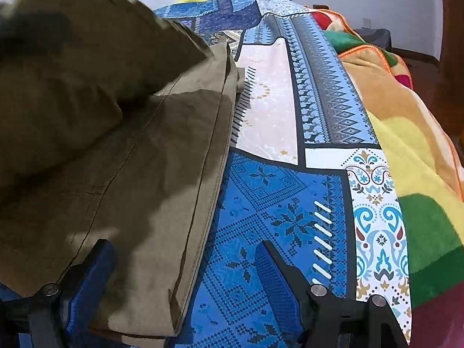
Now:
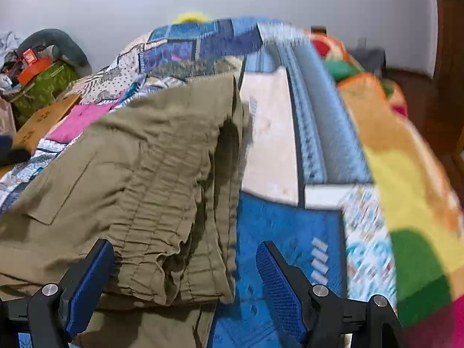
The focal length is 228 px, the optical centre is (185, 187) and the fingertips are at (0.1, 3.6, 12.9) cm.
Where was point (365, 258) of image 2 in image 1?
[374, 222]
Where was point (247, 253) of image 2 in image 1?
[240, 213]
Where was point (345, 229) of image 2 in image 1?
[351, 191]
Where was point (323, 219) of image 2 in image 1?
[325, 179]
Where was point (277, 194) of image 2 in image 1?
[275, 155]
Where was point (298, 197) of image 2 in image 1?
[298, 158]
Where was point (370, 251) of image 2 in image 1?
[379, 216]
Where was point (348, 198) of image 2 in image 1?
[352, 161]
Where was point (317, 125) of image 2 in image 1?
[317, 92]
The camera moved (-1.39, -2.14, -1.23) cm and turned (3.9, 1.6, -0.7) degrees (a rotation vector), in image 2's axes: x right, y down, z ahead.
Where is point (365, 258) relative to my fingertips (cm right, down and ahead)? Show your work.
Same point in image 1: (374, 222)
Lens distortion: too large to triangulate
Estimated depth ≈ 13.5 cm
Right of the camera ≈ 14.6 cm
Down from the camera ≈ 5.8 cm
Offset = (right, down, depth) - fingertips = (14.6, 5.8, 13.5) - (0.1, 3.6, 12.9) = (14.5, 2.2, 0.6) cm
Would closing now pinch that exact spot? no
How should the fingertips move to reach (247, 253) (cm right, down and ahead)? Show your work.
Same point in image 1: (240, 213)
Lens distortion: too large to triangulate
Estimated depth ≈ 16.2 cm
Right of the camera ≈ 4.7 cm
Down from the camera ≈ 5.0 cm
Offset = (right, down, depth) - fingertips = (4.7, 5.0, 16.2) - (0.1, 3.6, 12.9) = (4.6, 1.4, 3.3) cm
Would closing now pinch that exact spot? no
